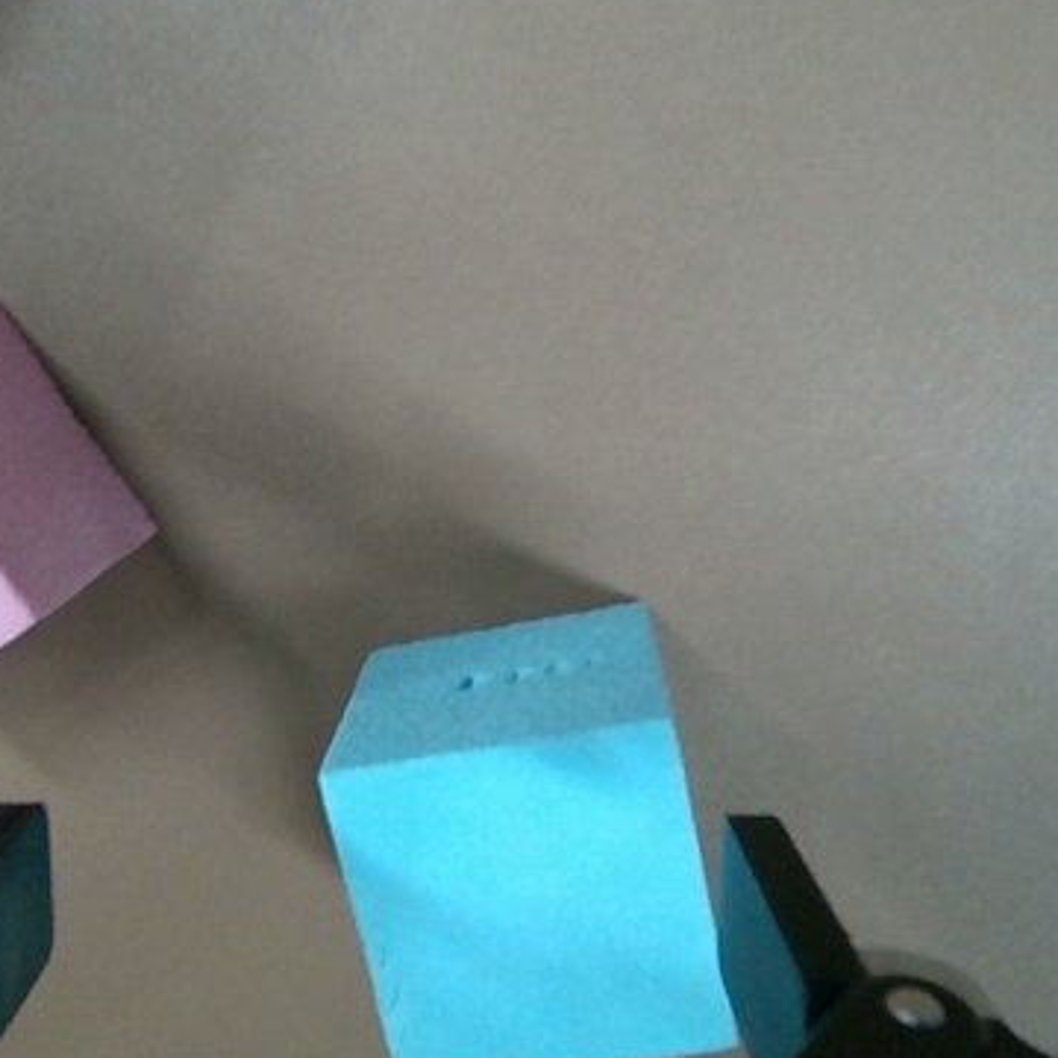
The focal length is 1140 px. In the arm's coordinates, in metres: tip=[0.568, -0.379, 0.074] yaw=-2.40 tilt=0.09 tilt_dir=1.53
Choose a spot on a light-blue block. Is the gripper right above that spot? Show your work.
Light-blue block: pixel (504, 768)
Spot straight below the gripper: (404, 800)
Error right in the picture ~ 0.017 m
Error up in the picture ~ 0.006 m
Picture right, in the arm's axes = (cos(yaw), sin(yaw)) = (cos(-2.40), sin(-2.40)) = (-0.737, -0.675)
Picture up, in the arm's axes = (-sin(yaw), cos(yaw)) = (0.675, -0.737)
Move = error right * picture right + error up * picture up = 0.017 * (-0.737, -0.675) + 0.006 * (0.675, -0.737) = (-0.008, -0.016) m
Goal = tip + move = (0.568, -0.379) + (-0.008, -0.016) = (0.560, -0.395) m
Distance to move = sqrt((-0.008)**2 + (-0.016)**2) = 0.018 m
Lined up (within 0.02 m)? 0.018 < 0.02, so yes
